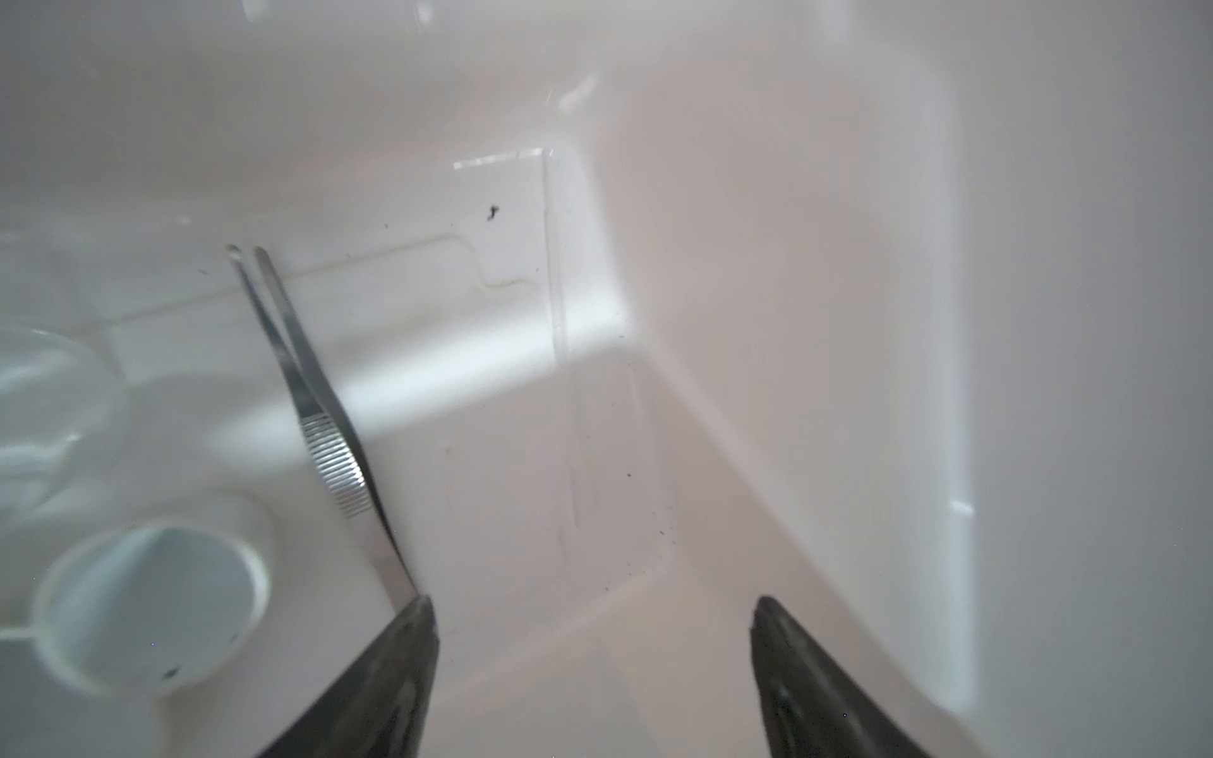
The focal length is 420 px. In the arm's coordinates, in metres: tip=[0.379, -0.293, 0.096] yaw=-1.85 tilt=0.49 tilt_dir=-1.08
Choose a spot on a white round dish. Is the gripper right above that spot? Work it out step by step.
White round dish: pixel (150, 604)
Spot straight below the gripper: (513, 485)
Gap right in the picture ≈ -0.100 m
Gap up in the picture ≈ -0.006 m
Picture right, in the arm's axes = (cos(yaw), sin(yaw)) = (cos(-1.85), sin(-1.85)) = (-0.276, -0.961)
Picture up, in the arm's axes = (-sin(yaw), cos(yaw)) = (0.961, -0.276)
Move = gap right × picture right + gap up × picture up = -0.100 × (-0.276, -0.961) + (-0.006) × (0.961, -0.276) = (0.022, 0.098) m
Goal = tip + move = (0.379, -0.293) + (0.022, 0.098) = (0.401, -0.195) m
Distance to move = √(0.022² + 0.098²) = 0.100 m
Lined up (within 0.02 m)? 0.100 ≥ 0.02, so no
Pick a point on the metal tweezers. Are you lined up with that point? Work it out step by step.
Metal tweezers: pixel (321, 421)
Spot straight below the gripper: (513, 485)
Gap right in the picture ≈ -0.064 m
Gap up in the picture ≈ 0.031 m
Picture right, in the arm's axes = (cos(yaw), sin(yaw)) = (cos(-1.85), sin(-1.85)) = (-0.276, -0.961)
Picture up, in the arm's axes = (-sin(yaw), cos(yaw)) = (0.961, -0.276)
Move = gap right × picture right + gap up × picture up = -0.064 × (-0.276, -0.961) + 0.031 × (0.961, -0.276) = (0.047, 0.053) m
Goal = tip + move = (0.379, -0.293) + (0.047, 0.053) = (0.426, -0.240) m
Distance to move = √(0.047² + 0.053²) = 0.071 m
Lined up (within 0.02 m)? 0.071 ≥ 0.02, so no
